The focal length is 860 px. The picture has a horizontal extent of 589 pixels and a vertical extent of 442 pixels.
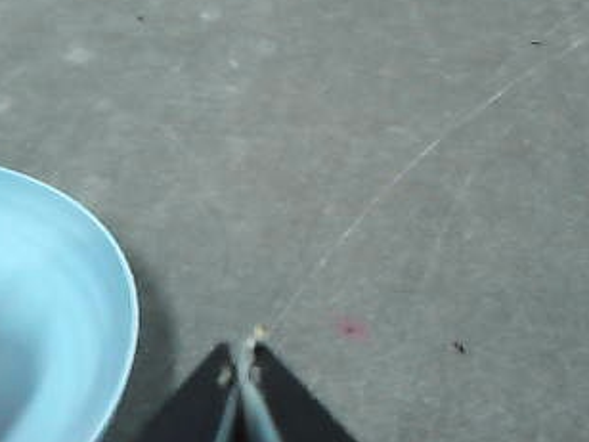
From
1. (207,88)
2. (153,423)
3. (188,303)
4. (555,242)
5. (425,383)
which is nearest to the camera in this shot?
(153,423)

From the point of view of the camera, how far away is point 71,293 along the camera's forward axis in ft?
0.985

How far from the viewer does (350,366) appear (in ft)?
0.952

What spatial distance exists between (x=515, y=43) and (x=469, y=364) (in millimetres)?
252

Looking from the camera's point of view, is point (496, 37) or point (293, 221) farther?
point (496, 37)

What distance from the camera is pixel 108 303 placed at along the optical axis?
0.944 feet

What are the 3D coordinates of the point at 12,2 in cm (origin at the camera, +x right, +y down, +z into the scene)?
(-17.0, -13.2, 50.9)

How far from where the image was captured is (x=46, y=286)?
0.305m

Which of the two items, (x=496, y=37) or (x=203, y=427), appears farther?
(x=496, y=37)

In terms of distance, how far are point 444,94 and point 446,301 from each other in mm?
154

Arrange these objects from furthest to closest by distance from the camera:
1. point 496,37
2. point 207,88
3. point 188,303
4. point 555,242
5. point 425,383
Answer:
point 496,37, point 207,88, point 555,242, point 188,303, point 425,383

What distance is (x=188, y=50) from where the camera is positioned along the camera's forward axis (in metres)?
0.468

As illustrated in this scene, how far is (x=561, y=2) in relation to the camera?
0.534 m

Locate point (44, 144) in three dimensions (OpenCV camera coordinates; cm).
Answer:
(-11.4, -3.5, 38.8)

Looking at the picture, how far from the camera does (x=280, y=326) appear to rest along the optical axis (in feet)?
0.996

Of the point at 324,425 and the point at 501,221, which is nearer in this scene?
the point at 324,425

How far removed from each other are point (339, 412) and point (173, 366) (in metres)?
0.057

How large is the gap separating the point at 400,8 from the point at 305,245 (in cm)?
23.8

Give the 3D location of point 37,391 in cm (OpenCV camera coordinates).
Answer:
(-8.2, 5.4, 27.2)

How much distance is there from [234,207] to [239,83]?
10.7cm

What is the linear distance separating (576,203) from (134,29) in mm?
261

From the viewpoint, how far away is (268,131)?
40.5 centimetres

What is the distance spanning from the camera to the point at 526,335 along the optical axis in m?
0.305
